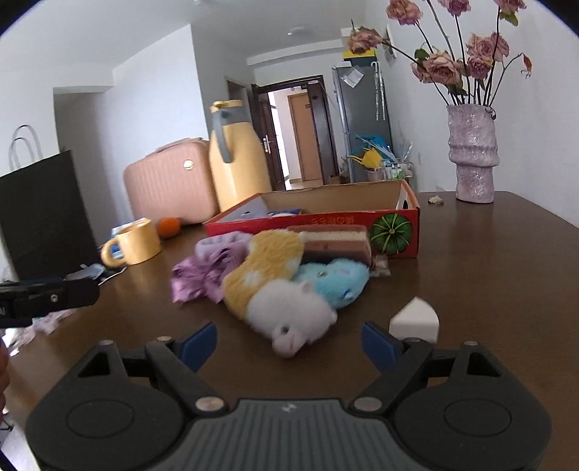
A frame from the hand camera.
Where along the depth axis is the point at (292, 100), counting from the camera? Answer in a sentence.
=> The depth is 4.448m.
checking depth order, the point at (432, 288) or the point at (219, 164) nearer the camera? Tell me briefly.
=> The point at (432, 288).
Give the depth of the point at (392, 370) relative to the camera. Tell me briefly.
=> Roughly 0.071m.
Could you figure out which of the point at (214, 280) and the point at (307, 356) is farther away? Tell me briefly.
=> Farther: the point at (214, 280)
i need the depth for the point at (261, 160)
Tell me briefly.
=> 0.621m or so.
